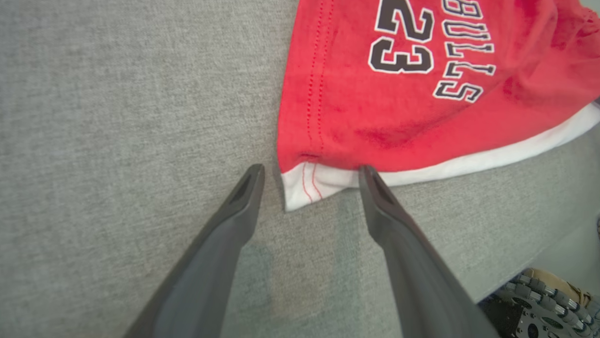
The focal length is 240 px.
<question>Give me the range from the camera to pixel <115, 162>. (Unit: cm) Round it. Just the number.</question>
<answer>9</answer>
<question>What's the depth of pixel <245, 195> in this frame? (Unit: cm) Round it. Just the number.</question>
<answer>9</answer>
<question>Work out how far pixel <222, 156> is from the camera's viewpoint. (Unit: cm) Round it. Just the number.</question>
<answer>10</answer>
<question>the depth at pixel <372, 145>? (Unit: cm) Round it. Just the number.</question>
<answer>11</answer>
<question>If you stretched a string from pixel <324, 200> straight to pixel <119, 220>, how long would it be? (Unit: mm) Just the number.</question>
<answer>83</answer>
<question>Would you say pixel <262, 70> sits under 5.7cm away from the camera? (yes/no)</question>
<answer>no</answer>
